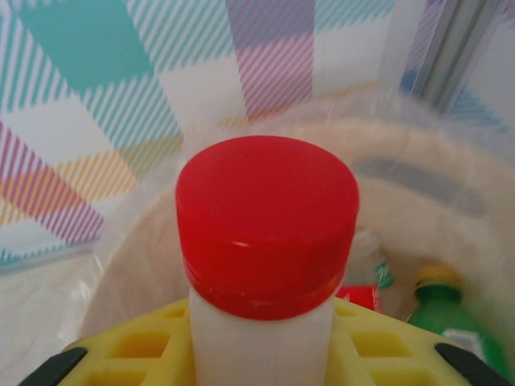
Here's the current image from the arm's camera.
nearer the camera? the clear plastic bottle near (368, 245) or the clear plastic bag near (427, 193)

The clear plastic bag

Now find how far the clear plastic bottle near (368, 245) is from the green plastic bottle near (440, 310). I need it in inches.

2.9 in

